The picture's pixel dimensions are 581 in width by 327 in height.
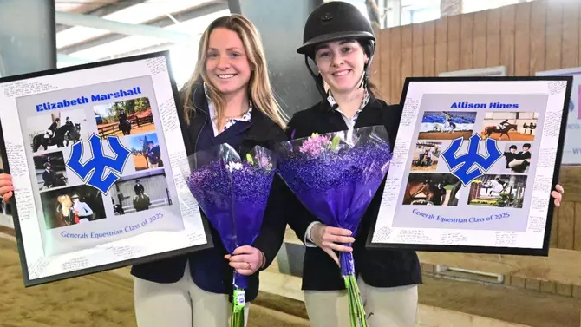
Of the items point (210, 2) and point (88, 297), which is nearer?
point (88, 297)

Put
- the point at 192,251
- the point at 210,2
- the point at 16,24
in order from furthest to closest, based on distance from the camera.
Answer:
the point at 210,2 → the point at 16,24 → the point at 192,251

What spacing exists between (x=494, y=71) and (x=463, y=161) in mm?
3751

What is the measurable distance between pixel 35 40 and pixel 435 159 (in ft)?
20.1

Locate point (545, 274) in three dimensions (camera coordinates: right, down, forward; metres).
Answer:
(1.22, 0.53, 2.45)

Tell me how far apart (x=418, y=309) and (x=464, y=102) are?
1.65 metres

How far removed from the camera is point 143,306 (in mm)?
1429

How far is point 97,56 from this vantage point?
15296 millimetres

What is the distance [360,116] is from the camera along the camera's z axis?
1483 millimetres

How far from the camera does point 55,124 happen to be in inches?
57.2

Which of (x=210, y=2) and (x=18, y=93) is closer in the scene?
(x=18, y=93)

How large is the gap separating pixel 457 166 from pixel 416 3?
8.08 metres

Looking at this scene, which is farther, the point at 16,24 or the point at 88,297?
the point at 16,24

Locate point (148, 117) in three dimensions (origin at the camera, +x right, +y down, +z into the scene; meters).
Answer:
(-0.40, -0.13, 1.47)

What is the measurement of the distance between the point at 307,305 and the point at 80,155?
765 mm

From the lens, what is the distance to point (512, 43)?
4693 millimetres

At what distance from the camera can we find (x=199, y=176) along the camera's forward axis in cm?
136

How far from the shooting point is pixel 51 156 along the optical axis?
145 centimetres

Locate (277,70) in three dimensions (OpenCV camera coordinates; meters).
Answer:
(-0.09, -0.63, 3.53)

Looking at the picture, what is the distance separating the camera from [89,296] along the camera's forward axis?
4.18 meters

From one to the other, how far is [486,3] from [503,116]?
16.9 feet

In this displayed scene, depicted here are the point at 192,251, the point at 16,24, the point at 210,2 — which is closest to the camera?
the point at 192,251

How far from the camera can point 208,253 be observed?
144 cm
